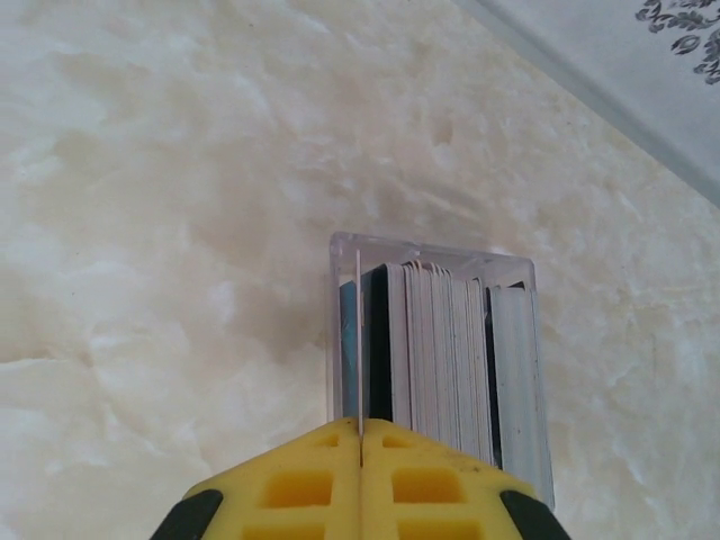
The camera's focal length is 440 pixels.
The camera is 18.5cm above the work surface.
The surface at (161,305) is 0.0cm above the work surface.
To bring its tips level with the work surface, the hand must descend 9.6cm.
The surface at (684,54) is 3.7cm above the work surface.
